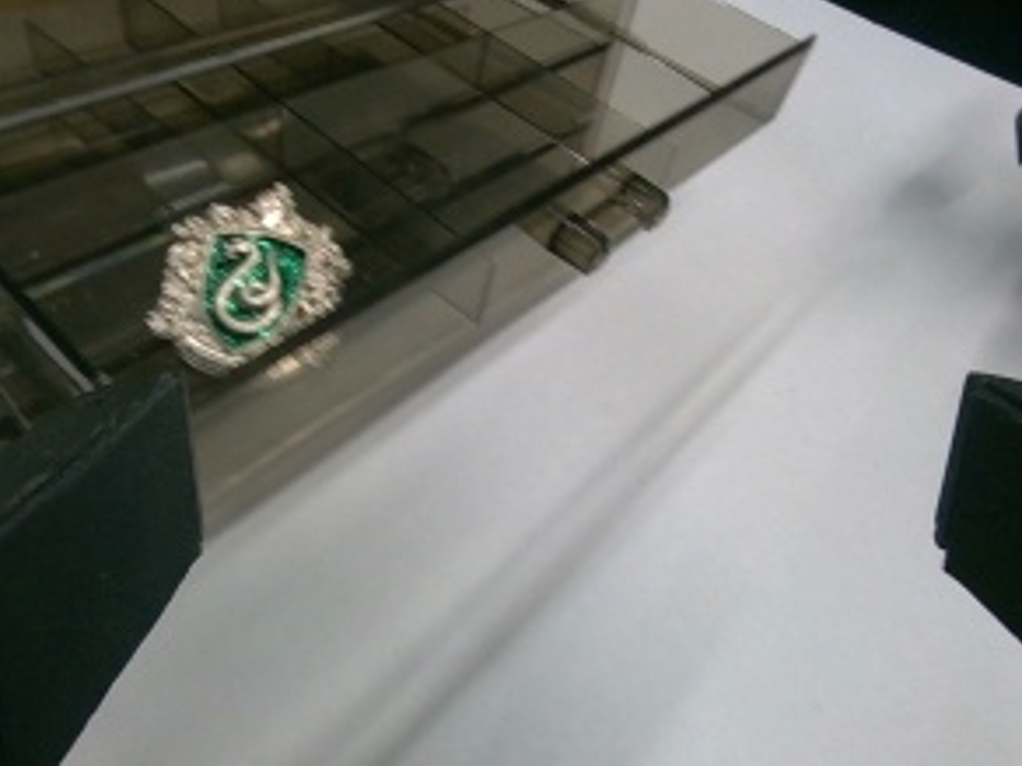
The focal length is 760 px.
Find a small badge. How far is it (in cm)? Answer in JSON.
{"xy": [257, 264], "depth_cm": 14.5}
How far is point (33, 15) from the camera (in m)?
0.242
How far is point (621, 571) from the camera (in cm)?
21.2
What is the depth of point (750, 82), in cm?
20.7
